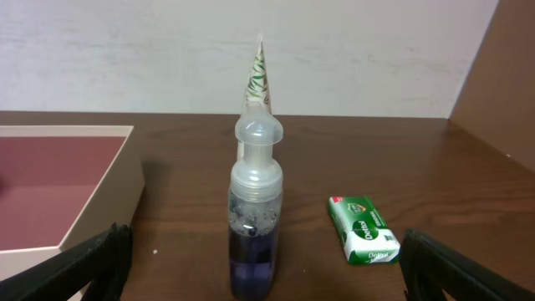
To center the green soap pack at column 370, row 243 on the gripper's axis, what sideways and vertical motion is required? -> Right by 11 centimeters, then down by 14 centimeters
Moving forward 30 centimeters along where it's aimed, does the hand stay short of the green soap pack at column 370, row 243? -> Nope
